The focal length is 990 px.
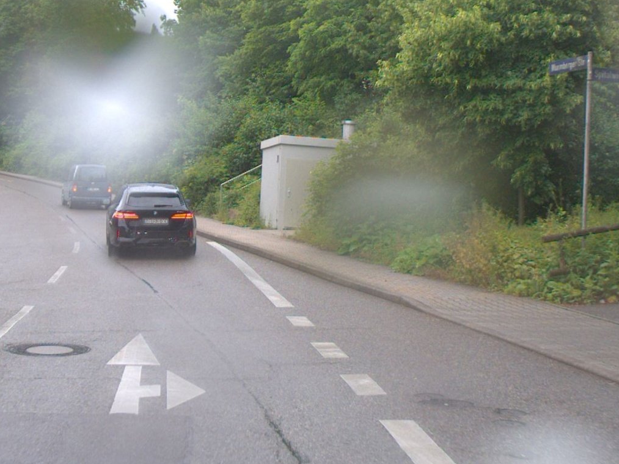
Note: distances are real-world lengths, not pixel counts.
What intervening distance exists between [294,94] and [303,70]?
697 cm

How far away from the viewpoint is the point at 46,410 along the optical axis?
22.6ft

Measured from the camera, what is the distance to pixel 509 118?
18174mm

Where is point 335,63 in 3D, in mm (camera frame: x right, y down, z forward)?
(1018, -6481, 39581)

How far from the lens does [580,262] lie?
1487cm

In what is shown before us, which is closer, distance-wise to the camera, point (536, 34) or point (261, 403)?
point (261, 403)

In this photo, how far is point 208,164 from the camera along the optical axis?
129ft

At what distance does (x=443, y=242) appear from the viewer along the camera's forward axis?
1764 centimetres

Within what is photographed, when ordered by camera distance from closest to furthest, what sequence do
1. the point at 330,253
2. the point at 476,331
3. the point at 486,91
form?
the point at 476,331 < the point at 486,91 < the point at 330,253

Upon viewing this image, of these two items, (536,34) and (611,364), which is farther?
(536,34)

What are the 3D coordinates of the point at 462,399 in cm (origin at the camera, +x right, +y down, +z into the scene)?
(118, 124, 779)

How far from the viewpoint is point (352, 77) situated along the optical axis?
142 feet

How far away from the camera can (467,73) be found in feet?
59.8

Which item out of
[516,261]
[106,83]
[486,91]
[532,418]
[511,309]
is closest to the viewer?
[532,418]

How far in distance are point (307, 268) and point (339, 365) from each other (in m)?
9.24

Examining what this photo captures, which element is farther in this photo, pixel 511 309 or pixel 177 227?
pixel 177 227

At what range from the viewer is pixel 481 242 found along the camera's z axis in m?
16.1

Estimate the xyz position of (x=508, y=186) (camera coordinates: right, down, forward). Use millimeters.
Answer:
(4222, -925, 21128)

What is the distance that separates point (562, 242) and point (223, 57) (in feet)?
116

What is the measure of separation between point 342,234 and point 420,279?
6.07 meters

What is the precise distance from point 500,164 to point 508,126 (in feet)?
2.84

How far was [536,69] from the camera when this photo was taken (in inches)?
728

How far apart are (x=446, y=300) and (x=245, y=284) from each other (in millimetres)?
3949
